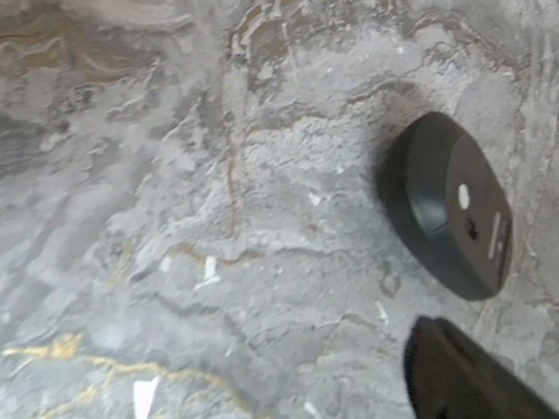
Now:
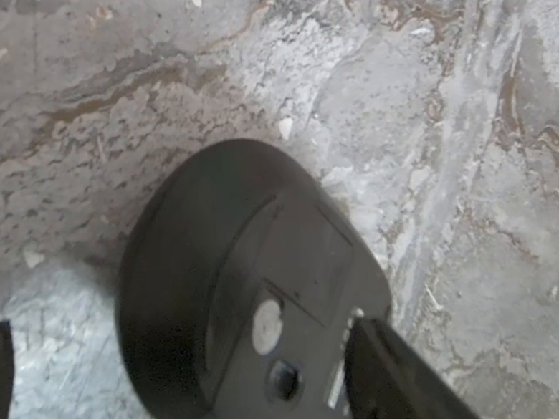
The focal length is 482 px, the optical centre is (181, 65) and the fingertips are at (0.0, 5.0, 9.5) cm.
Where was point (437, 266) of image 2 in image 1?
[529, 224]
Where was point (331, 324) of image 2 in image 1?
[487, 211]
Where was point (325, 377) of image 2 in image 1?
[487, 239]
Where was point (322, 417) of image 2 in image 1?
[487, 256]
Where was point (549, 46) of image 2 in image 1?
out of view
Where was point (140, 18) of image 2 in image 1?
[379, 58]
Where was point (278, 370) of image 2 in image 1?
[467, 221]
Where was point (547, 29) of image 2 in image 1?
out of view
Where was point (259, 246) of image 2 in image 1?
[457, 158]
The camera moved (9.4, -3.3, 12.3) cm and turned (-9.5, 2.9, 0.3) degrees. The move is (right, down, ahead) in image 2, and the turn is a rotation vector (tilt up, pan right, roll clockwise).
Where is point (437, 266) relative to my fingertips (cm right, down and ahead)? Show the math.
Match in image 1: (529, 224)
Lens distortion: small
Without the rotation = (529, 224) rotated by (9.5, -2.9, -0.3) degrees = (482, 134)
Parallax in y = 134 - 266 = -132 px
Pixels from centre = 134 - 65 = 69 px
Depth = (focal length × move down - pixels from centre × move ahead) / parallax = (482 × (-3.3) - 69 × 12.3) / (-132) = (-1590.6 - 848.7) / (-132) = -2439.3 / (-132) = 18.5 cm
Right of the camera ≈ 9.9 cm
Down from the camera ≈ 7.2 cm
Offset = (right, down, depth) - fingertips = (9.9, 7.2, 18.5) - (0.0, 5.0, 9.5) = (9.9, 2.2, 9.0) cm
Is that point where the fingertips would close? no
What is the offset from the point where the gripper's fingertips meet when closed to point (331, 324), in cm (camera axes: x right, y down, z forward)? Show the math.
Match in image 1: (487, 211)
Lens distortion: small
Without the rotation = (487, 211) rotated by (9.5, -2.9, -0.3) degrees = (445, 123)
Parallax in y = 123 - 324 = -201 px
Pixels from centre = 123 - 65 = 58 px
Depth = (focal length × move down - pixels from centre × move ahead) / parallax = (482 × (-3.3) - 58 × 12.3) / (-201) = (-1590.6 - 713.4) / (-201) = -2304 / (-201) = 11.5 cm
Right of the camera ≈ 3.6 cm
Down from the camera ≈ 5.8 cm
Offset = (right, down, depth) - fingertips = (3.6, 5.8, 11.5) - (0.0, 5.0, 9.5) = (3.6, 0.8, 2.0) cm
Is that point where the fingertips would close? maybe
